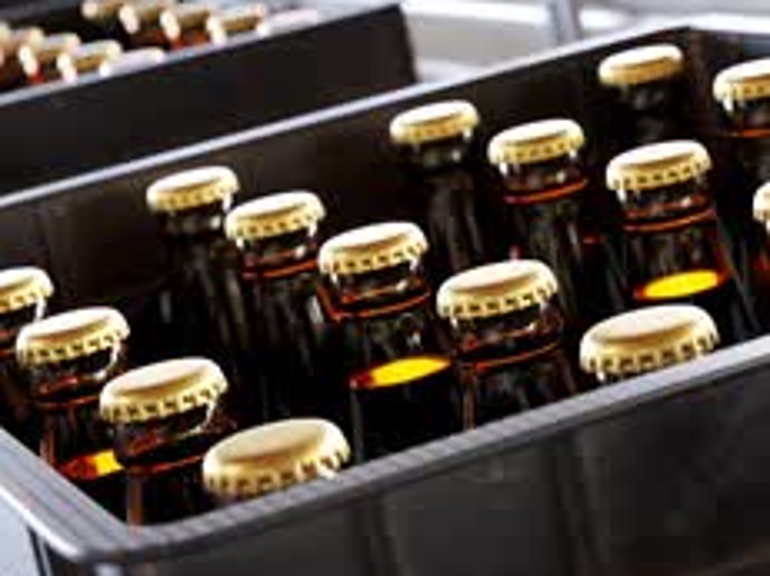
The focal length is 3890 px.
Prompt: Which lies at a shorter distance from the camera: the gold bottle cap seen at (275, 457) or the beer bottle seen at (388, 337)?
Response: The gold bottle cap

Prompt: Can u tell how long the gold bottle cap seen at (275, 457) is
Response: 3.1 centimeters

